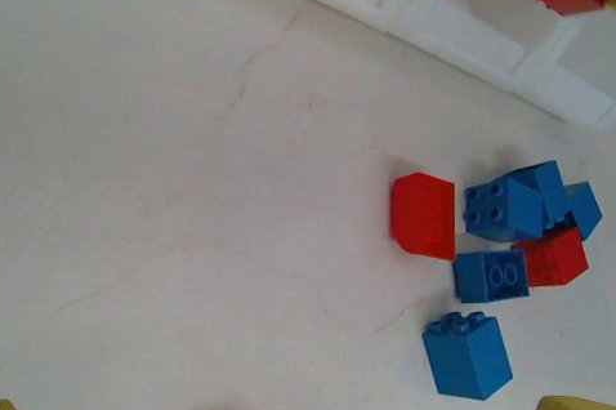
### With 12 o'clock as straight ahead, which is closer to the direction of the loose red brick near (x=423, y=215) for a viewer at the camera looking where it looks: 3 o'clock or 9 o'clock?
3 o'clock

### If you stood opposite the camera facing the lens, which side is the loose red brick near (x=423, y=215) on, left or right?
left

